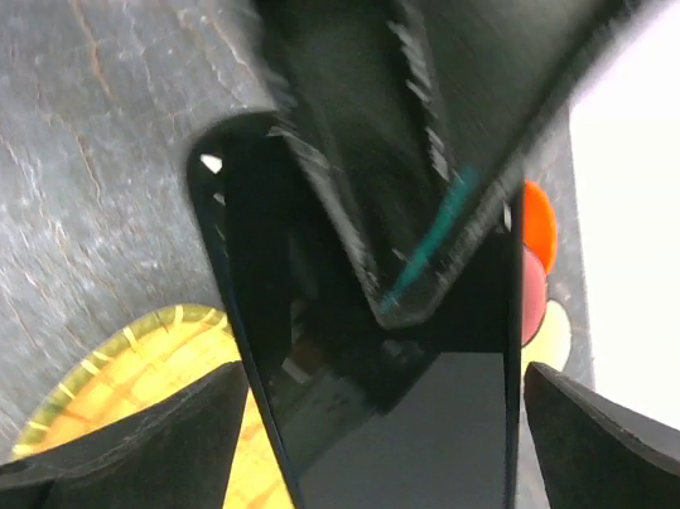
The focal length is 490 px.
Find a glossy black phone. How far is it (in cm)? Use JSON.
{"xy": [391, 422], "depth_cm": 14.3}
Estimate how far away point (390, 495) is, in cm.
16.1
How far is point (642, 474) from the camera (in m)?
0.08
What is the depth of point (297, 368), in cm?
13.2
